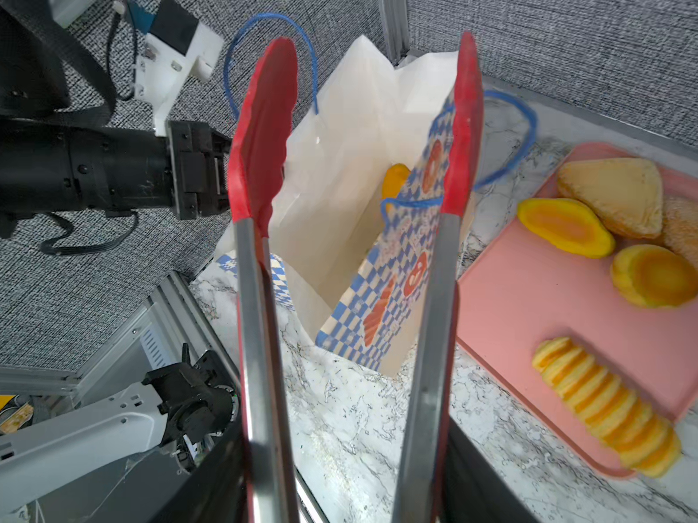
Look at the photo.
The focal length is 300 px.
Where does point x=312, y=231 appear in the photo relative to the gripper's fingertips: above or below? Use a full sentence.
Point x=312, y=231 appears above the gripper's fingertips in the photo.
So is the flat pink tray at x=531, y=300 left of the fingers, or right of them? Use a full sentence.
With respect to the fingers, the flat pink tray is located on the right.
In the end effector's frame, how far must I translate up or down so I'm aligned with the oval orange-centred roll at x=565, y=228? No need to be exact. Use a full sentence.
The TCP, moving up or down in the gripper's frame to center on the oval orange-centred roll at x=565, y=228, needs to go 7 cm down.
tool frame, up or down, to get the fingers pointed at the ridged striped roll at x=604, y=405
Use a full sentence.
In the gripper's own frame, the vertical direction toward the ridged striped roll at x=604, y=405 is down.
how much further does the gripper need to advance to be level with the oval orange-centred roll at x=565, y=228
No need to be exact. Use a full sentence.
The forward offset of the oval orange-centred roll at x=565, y=228 from the gripper's fingertips along the gripper's axis is 32 cm.
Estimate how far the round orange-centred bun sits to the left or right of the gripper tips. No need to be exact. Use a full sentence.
The sideways correction needed to align the end effector with the round orange-centred bun is 37 cm to the right.
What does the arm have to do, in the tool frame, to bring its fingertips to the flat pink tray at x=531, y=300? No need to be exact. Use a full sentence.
In the end effector's own frame, reaching the flat pink tray at x=531, y=300 takes a move of 27 cm to the right, 16 cm down and 29 cm forward.
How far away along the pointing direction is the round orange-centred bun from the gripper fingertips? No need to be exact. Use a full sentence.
In the pointing direction, the distance still to close between the jaws and the round orange-centred bun is 24 cm.
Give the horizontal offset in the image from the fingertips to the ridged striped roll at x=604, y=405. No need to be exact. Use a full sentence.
The sideways correction needed to align the end effector with the ridged striped roll at x=604, y=405 is 29 cm to the right.
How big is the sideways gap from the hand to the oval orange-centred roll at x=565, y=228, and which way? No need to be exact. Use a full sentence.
The left-right offset of the oval orange-centred roll at x=565, y=228 with respect to the end effector is 31 cm to the right.
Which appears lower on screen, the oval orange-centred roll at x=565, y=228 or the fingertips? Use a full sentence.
The fingertips are lower in the shot.
